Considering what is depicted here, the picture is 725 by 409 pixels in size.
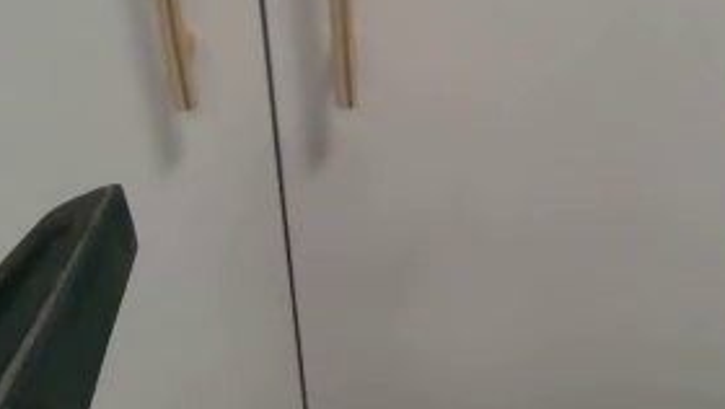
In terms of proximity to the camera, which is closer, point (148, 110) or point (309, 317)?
point (148, 110)

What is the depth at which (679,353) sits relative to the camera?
1.696 feet

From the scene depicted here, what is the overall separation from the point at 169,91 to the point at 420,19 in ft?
0.407

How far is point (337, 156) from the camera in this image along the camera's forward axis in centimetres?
43.2

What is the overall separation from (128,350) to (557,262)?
0.257 m

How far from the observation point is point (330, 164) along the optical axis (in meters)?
0.434

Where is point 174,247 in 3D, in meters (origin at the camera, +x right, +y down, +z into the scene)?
(-0.101, 0.023, 0.461)

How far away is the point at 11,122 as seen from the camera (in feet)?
1.366

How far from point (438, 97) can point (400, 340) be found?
0.162 metres

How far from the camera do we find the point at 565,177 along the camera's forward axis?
0.443m

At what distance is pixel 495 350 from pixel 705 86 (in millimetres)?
197

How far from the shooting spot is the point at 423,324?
498 mm

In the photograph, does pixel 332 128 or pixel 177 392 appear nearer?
pixel 332 128

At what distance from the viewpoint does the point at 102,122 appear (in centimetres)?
41.8

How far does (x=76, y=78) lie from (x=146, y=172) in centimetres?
5.8

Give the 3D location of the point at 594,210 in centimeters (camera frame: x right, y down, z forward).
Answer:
(12.6, 0.4, 45.5)

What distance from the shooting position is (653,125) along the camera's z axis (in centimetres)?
42.6

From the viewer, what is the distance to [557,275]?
1.570 feet

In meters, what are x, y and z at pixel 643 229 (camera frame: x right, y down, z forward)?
(0.156, 0.014, 0.462)

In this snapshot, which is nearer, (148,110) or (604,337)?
(148,110)

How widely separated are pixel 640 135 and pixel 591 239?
6.7 cm
